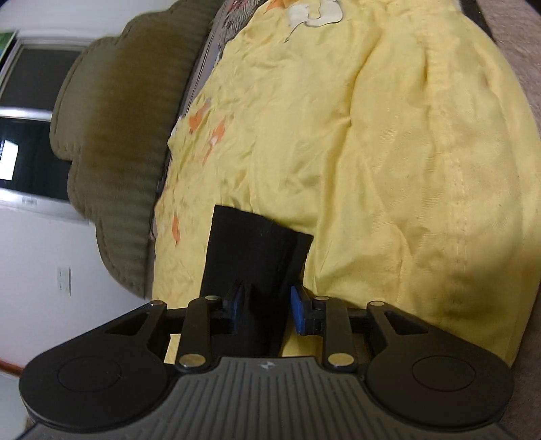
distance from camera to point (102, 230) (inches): 45
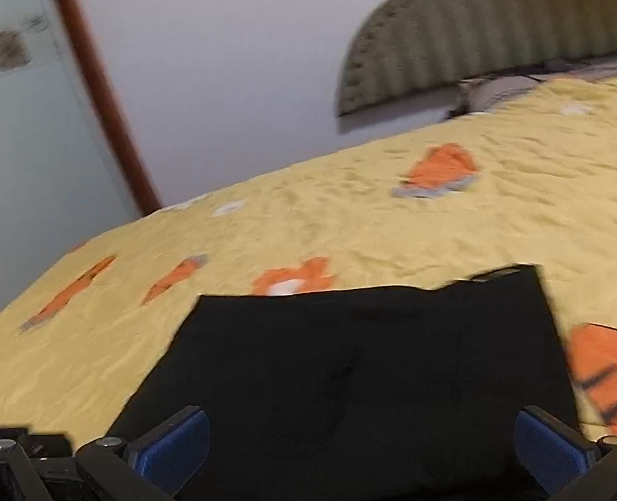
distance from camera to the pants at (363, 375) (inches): 10
